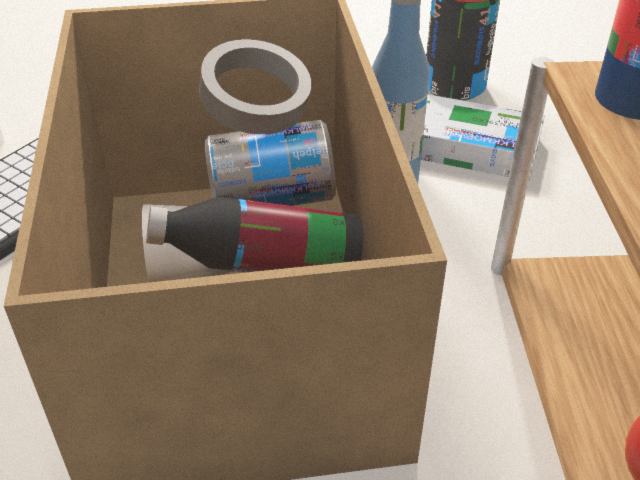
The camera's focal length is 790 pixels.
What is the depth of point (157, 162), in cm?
84.7
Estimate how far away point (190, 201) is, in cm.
86.4
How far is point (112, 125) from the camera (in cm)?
80.9
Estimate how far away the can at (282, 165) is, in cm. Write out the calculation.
True span ~ 10.9 cm
Opposite edges: (208, 176), (332, 159)
Span in the image = sqrt((332 - 208)**2 + (176 - 159)**2) = 125 px
Depth = focal length * true span / span in the image = 790 * 10.9 / 125 = 68.9 cm
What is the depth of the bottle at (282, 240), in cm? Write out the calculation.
True span ~ 17.3 cm
Opposite edges: (148, 225), (362, 249)
Span in the image = sqrt((362 - 148)**2 + (249 - 225)**2) = 215 px
Depth = focal length * true span / span in the image = 790 * 17.3 / 215 = 63.6 cm
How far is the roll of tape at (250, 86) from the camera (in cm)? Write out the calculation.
True span ~ 9.6 cm
Opposite edges: (200, 78), (308, 96)
Span in the image = sqrt((308 - 200)**2 + (96 - 78)**2) = 109 px
Depth = focal length * true span / span in the image = 790 * 9.6 / 109 = 69.6 cm
